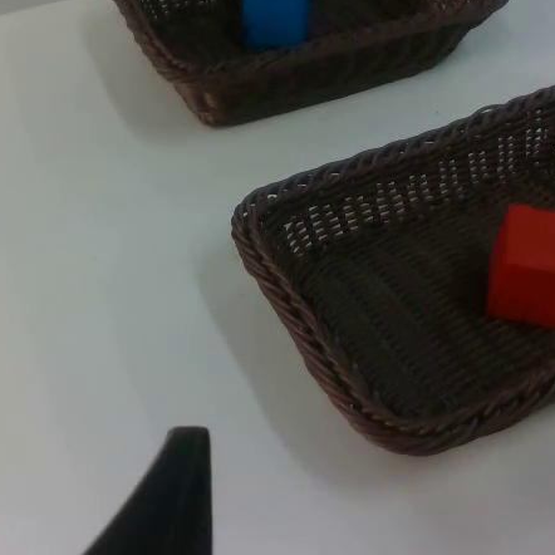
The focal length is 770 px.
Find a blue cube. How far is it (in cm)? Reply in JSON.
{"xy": [275, 1], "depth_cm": 60.7}
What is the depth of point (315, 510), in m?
0.404
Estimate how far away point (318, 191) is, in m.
0.477
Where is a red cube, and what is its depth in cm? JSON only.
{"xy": [543, 266], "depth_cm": 42.8}
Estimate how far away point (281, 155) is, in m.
0.585
